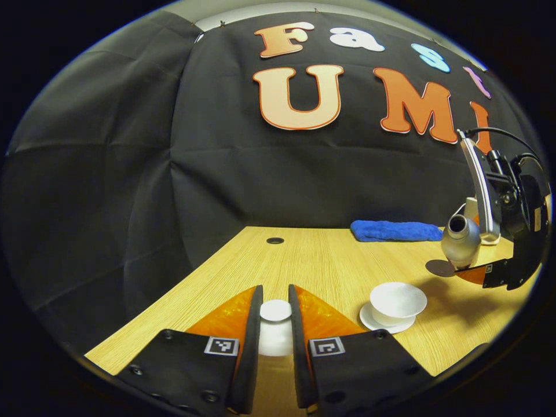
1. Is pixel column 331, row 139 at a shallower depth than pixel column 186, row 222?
Yep.
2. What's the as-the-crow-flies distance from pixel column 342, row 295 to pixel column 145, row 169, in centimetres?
62.0 cm.
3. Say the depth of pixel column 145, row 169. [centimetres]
43.9 cm.
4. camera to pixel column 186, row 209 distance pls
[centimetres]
61.7 cm.
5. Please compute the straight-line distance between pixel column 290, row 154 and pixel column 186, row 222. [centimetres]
46.9 cm.
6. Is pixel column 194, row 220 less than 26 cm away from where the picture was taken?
Nope.
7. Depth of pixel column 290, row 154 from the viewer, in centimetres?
57.8 cm.
